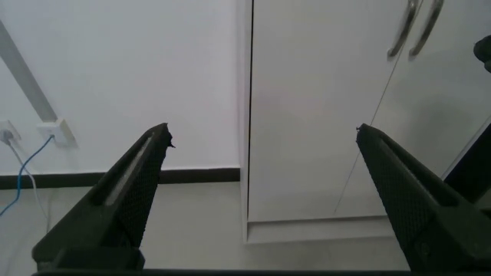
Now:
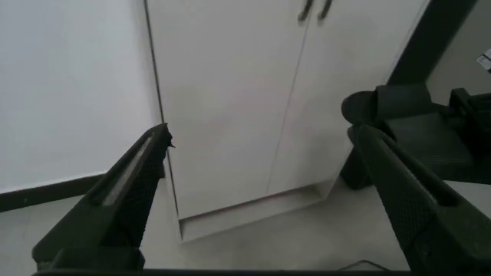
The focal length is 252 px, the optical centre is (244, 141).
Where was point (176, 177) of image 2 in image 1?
[251, 182]
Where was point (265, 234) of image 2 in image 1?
[326, 255]
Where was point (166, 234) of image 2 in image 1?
[234, 232]
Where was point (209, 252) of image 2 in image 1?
[269, 258]
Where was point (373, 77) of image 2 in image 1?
[470, 113]
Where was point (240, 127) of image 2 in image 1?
[318, 147]
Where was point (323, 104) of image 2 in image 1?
[406, 135]
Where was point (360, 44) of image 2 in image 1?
[457, 80]
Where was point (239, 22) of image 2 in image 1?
[331, 56]
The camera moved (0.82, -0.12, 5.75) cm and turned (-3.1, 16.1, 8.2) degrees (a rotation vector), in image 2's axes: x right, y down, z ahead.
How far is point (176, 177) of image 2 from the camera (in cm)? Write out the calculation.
In image 1: (251, 182)
Lens distortion: small
With the camera's turn undone = (251, 182) rotated by (3.1, -16.1, -8.2) degrees = (184, 173)
Shift in x = 184 - 176 = 8 px, too small to triangulate
Estimated depth ≈ 46.9 cm
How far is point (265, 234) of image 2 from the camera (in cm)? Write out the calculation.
In image 1: (326, 255)
Lens distortion: small
With the camera's turn undone = (326, 255) rotated by (3.1, -16.1, -8.2) degrees = (265, 226)
Shift in y = 226 - 234 = -8 px, too small to triangulate
Estimated depth ≈ 72.8 cm
